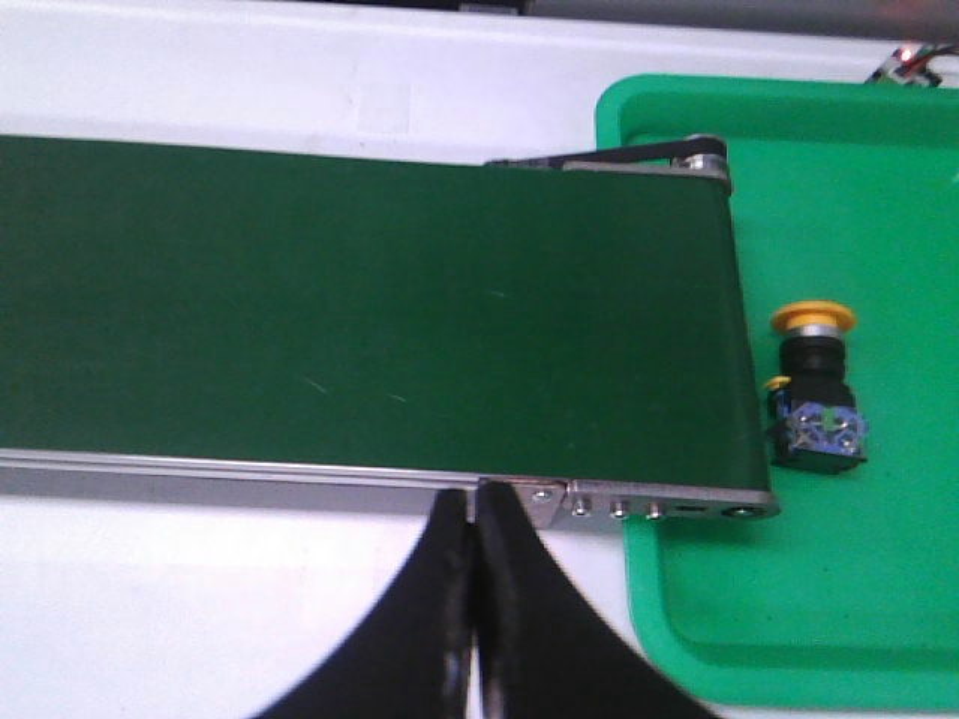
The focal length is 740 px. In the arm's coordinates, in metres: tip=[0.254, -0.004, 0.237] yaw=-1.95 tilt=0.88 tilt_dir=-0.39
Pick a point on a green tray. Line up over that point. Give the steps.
Green tray: pixel (824, 605)
Where the gripper would land: (488, 685)
Error right in the image: about 0.147 m
Error up in the image: about 0.032 m
Image right, in the arm's axes = (cos(yaw), sin(yaw)) = (cos(-1.95), sin(-1.95)) = (-0.370, -0.929)
Image up, in the arm's axes = (-sin(yaw), cos(yaw)) = (0.929, -0.370)
Move = error right * image right + error up * image up = 0.147 * (-0.370, -0.929) + 0.032 * (0.929, -0.370) = (-0.025, -0.148) m
Goal = tip + move = (0.254, -0.004) + (-0.025, -0.148) = (0.229, -0.152) m
Length of the move = sqrt((-0.025)^2 + (-0.148)^2) = 0.150 m
Lined up before moving (within 0.02 m)? 0.150 >= 0.02, so no
